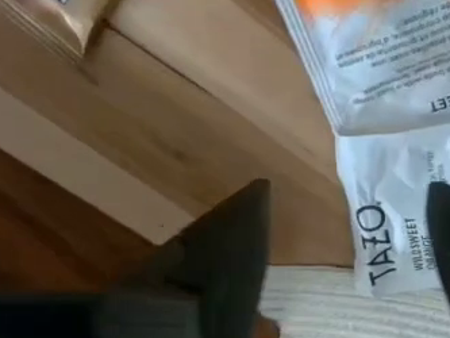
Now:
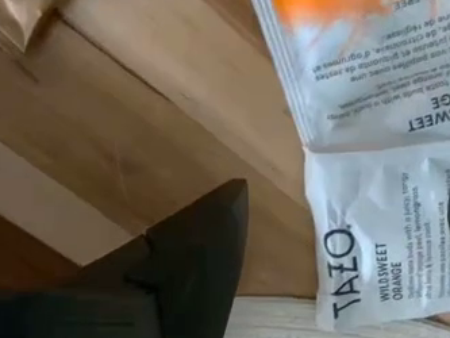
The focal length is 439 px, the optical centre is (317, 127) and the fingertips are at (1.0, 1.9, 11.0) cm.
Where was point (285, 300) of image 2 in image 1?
[326, 269]
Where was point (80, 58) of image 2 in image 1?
[130, 62]
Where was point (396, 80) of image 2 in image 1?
[416, 63]
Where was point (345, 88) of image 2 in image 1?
[367, 74]
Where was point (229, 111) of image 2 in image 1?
[263, 100]
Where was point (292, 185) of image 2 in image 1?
[326, 165]
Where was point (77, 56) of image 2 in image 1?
[128, 59]
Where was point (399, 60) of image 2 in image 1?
[417, 44]
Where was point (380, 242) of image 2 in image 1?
[409, 217]
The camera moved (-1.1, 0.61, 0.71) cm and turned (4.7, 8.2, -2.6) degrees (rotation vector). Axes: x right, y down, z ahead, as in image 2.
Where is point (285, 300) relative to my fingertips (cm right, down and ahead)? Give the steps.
Match in image 1: (326, 269)
Lens distortion: small
Corrected for the turn = (326, 269) rotated by (-4.7, -8.2, 2.6) degrees = (255, 310)
Disparity in x = 255 − 285 = -30 px
Pixels from centre = 255 − 317 = -62 px
Depth = (focal length × move right − pixels from centre × move ahead) / disparity = (439 × (-1.1) − (-62) × 0.71) / (-30) = (-482.9 − (-44.02)) / (-30) = -438.88 / (-30) = 14.6 cm
Right of the camera = (x − centre x) × depth / focal length = (285 − 317) × 14.6 / 439 = -1.1 cm
Down from the camera = (y − centre y) × depth / focal length = (300 − 127) × 14.6 / 439 = 5.8 cm
From the fingertips = (right, down, depth) − fingertips = (-1.1, 5.8, 14.6) − (1.0, 1.9, 11.0) = (-2.1, 3.9, 3.6) cm
Would closing now pinch that exact spot? no
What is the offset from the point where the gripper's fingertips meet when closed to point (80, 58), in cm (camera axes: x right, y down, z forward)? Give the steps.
Match in image 1: (130, 62)
Lens distortion: small
Corrected for the turn = (130, 62) rotated by (-4.7, -8.2, 2.6) degrees = (55, 85)
Disparity in y = 85 − 58 = 27 px
Pixels from centre = 85 − 127 = -42 px
Depth = (focal length × move down − pixels from centre × move ahead) / disparity = (439 × 0.61 − (-42) × 0.71) / 27 = (267.79 − (-29.82)) / 27 = 297.61 / 27 = 11.0 cm
Right of the camera = (x − centre x) × depth / focal length = (80 − 317) × 11.0 / 439 = -5.9 cm
Down from the camera = (y − centre y) × depth / focal length = (58 − 127) × 11.0 / 439 = -1.7 cm
From the fingertips = (right, down, depth) − fingertips = (-5.9, -1.7, 11.0) − (1.0, 1.9, 11.0) = (-6.9, -3.6, 0.0) cm
Would closing now pinch that exact spot? no
